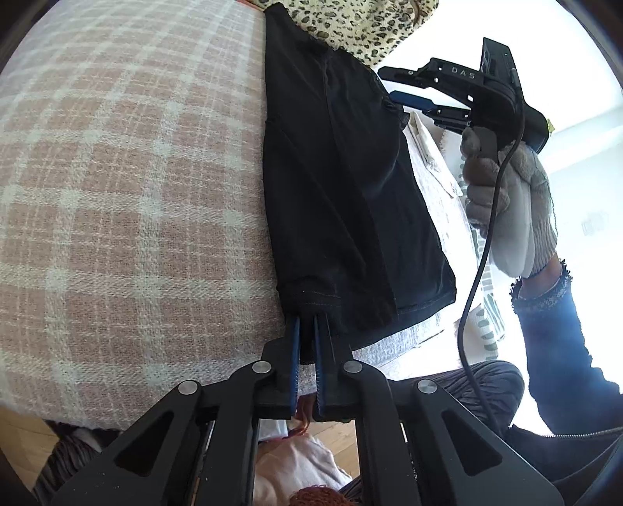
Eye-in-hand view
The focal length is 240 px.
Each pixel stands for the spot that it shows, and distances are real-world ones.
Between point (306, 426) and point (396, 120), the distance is 67 centimetres.
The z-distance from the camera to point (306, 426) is 46 centimetres.
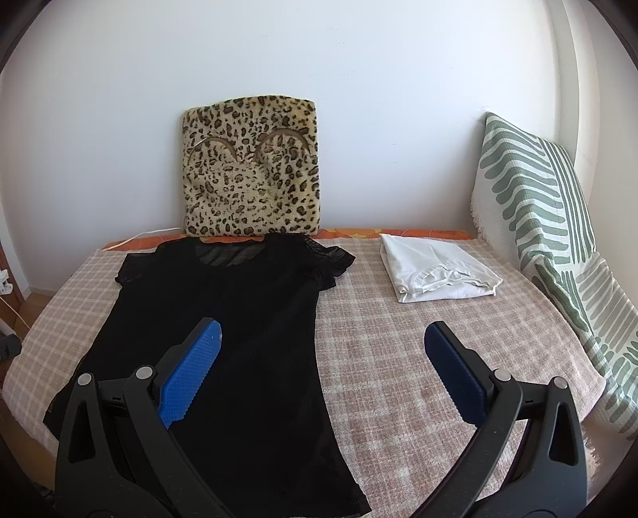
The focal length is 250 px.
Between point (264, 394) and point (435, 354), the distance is 22 centimetres.
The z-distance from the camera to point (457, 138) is 63 centimetres.
